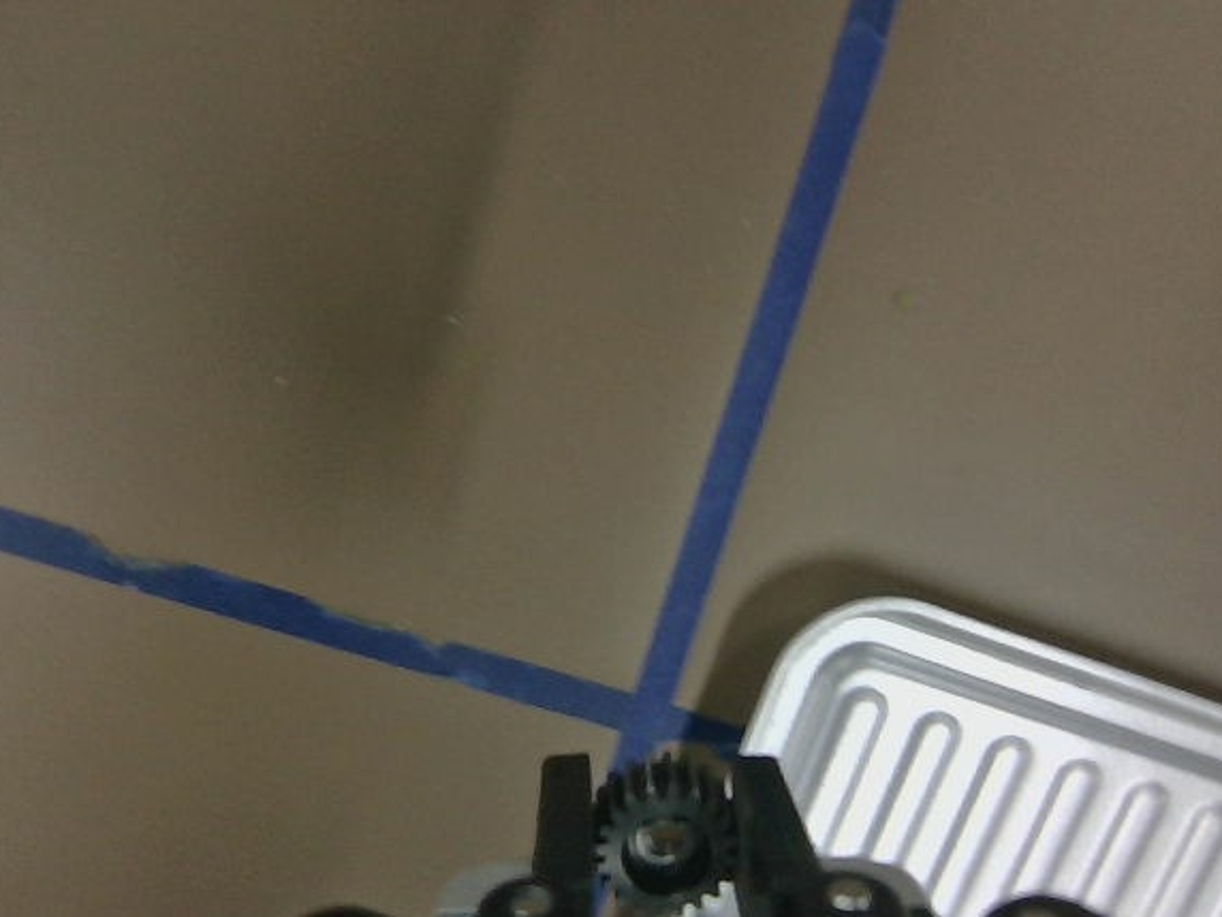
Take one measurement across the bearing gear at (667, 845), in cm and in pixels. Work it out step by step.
Physical size ≈ 1.9 cm
Opposite edges: (639, 767), (688, 903)
Size in the image = sqrt((688 - 639)^2 + (903 - 767)^2) = 145 px
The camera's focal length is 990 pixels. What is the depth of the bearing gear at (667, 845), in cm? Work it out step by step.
Depth = focal length * physical size / size in the image = 990 * 1.9 / 145 = 13.0 cm
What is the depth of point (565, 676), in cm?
23.9
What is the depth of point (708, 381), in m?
0.228
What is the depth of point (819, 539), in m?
0.236
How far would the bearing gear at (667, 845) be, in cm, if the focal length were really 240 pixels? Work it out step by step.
Depth = focal length * physical size / size in the image = 240 * 1.9 / 145 = 3.1 cm
